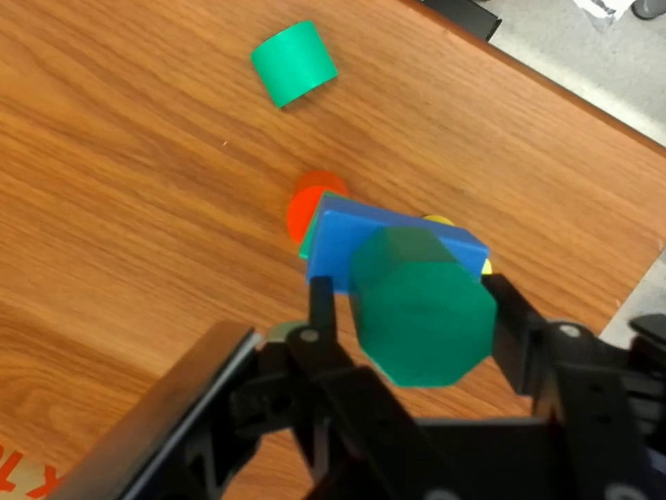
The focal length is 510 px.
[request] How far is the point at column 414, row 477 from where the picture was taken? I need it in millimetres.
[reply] 73 millimetres
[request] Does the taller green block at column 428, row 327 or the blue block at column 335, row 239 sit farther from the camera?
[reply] the blue block
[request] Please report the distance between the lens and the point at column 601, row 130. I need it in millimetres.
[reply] 286 millimetres
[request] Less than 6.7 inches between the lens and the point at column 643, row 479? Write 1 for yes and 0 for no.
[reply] 1
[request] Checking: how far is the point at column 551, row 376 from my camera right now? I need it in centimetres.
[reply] 10.8 centimetres
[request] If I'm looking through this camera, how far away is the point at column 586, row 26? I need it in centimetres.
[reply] 100.6 centimetres
